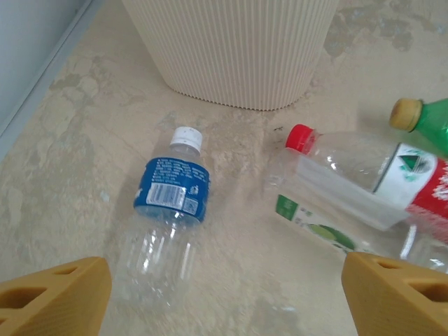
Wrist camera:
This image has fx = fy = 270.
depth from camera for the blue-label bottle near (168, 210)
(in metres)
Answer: 0.222 m
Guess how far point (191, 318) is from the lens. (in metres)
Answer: 0.237 m
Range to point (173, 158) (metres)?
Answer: 0.239 m
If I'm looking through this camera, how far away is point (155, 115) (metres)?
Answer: 0.340 m
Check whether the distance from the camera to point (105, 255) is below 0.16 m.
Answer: no
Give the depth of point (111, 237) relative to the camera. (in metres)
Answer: 0.277 m
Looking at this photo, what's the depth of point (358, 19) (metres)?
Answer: 0.375 m
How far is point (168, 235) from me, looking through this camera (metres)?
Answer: 0.220 m
